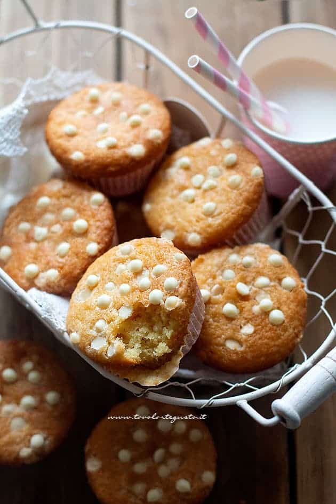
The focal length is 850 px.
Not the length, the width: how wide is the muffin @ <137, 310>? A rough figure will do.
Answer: About 68 mm
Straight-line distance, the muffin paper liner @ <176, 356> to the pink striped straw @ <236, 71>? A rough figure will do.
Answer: About 177 mm
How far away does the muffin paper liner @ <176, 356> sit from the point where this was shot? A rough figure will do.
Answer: About 442 mm
